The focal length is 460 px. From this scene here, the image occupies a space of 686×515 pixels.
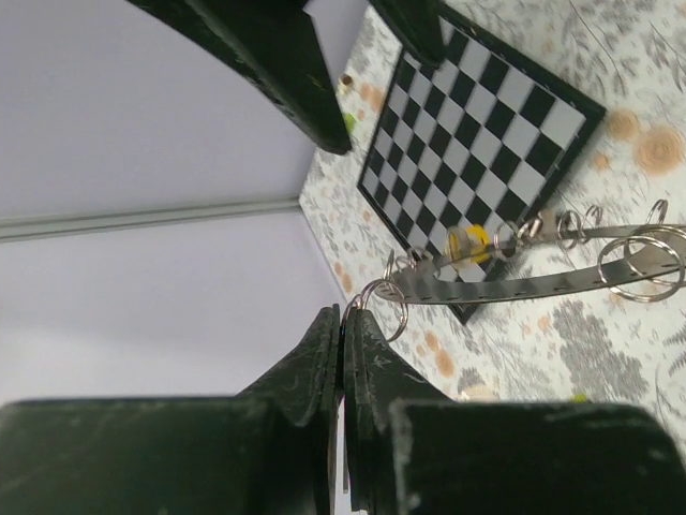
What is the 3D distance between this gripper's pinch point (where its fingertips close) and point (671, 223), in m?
0.38

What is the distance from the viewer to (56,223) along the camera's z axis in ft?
2.83

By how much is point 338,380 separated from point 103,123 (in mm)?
795

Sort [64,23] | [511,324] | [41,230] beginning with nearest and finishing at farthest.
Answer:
[511,324]
[64,23]
[41,230]

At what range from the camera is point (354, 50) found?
2.559 ft

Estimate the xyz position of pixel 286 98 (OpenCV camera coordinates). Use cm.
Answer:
(-2.0, -5.6, 16.4)

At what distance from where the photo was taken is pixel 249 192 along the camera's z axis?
1003 mm

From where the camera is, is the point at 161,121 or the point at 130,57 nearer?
the point at 130,57

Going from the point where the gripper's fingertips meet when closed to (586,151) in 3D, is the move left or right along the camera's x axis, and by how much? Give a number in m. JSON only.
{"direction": "right", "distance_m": 0.242}

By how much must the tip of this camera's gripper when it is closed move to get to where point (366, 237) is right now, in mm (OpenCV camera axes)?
(40, -56, 688)

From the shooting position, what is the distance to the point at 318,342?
0.11m

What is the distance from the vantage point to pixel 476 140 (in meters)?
0.55

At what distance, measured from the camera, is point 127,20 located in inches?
25.12

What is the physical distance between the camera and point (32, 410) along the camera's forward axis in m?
0.03

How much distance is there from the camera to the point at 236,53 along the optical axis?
0.531 ft

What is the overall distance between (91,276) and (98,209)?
0.13 metres

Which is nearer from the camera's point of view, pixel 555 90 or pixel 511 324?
pixel 555 90

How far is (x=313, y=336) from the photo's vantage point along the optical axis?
11.5 cm

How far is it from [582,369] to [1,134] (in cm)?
85.6

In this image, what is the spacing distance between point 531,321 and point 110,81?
2.238 ft

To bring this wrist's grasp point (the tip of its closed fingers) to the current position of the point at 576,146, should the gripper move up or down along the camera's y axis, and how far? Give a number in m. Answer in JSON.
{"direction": "up", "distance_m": 0.128}

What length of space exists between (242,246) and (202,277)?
0.12 metres

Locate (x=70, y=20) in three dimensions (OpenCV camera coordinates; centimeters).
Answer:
(-35.7, -31.0, 61.2)

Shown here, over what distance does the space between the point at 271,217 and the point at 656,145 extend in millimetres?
785

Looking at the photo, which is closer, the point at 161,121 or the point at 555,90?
the point at 555,90

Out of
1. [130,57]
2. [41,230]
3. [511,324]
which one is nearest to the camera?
[511,324]

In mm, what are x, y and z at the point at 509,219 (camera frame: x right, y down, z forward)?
(192, -44, 524)
